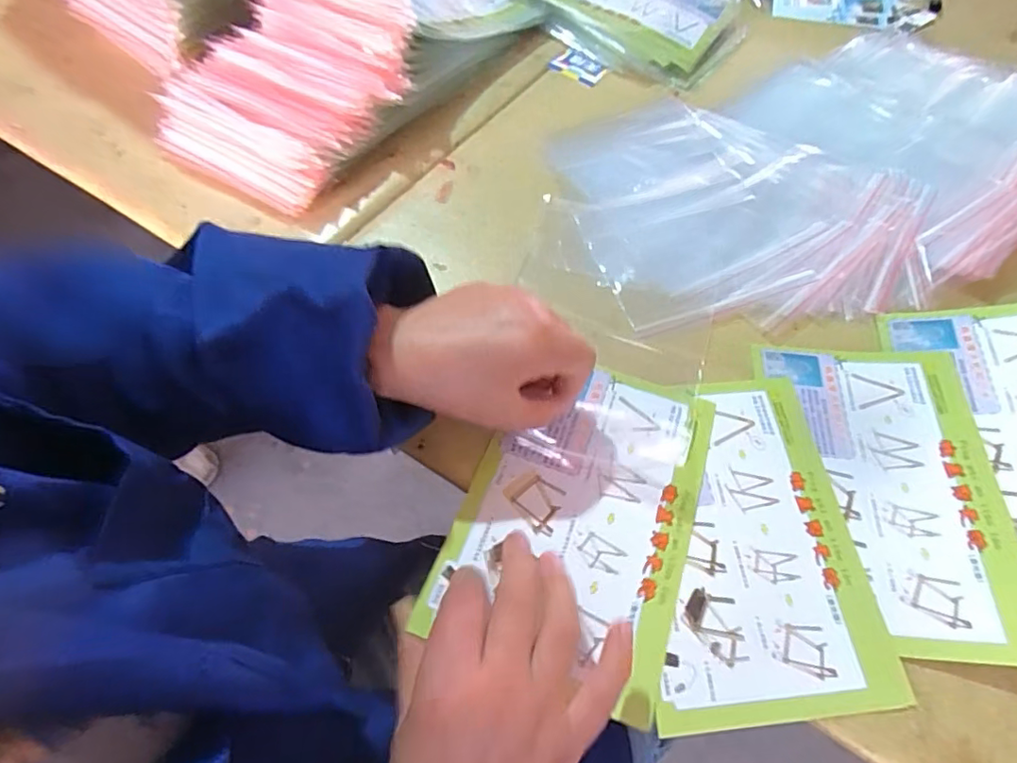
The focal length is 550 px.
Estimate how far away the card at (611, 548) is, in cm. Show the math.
Opposite edges: (410, 633), (712, 406)
Actual size ≈ 24.0 cm
Size in the image = √((712 - 410)² + (633 - 406)²) = 378 px
Distance = focal length · actual size / size in the image = 550 · 24.0 / 378 = 34.9 cm
